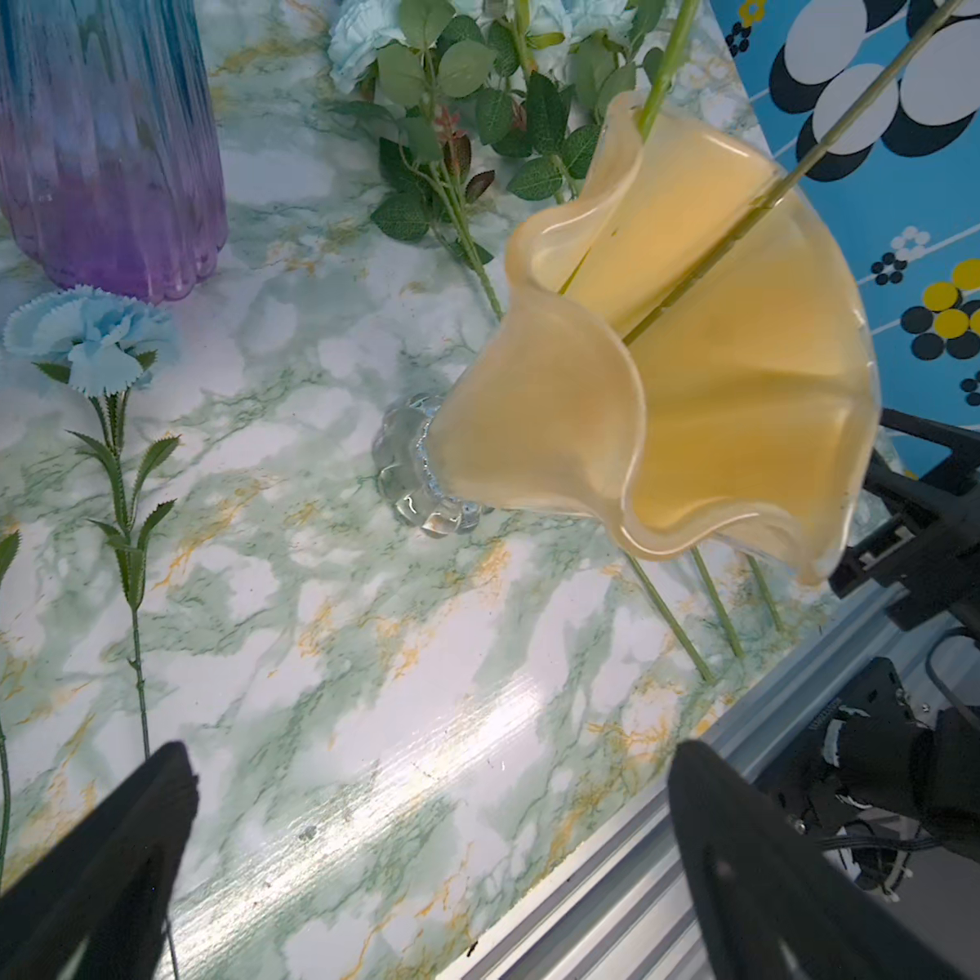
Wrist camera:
If the wrist camera were remounted upside down, on which side of the vase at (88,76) would the gripper show up in its photos, right or left? Return JSON. Answer: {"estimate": "left"}
If the vase were pushed directly toward the centre of the photo, which way would it move in the image, right or left? Return JSON. Answer: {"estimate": "right"}
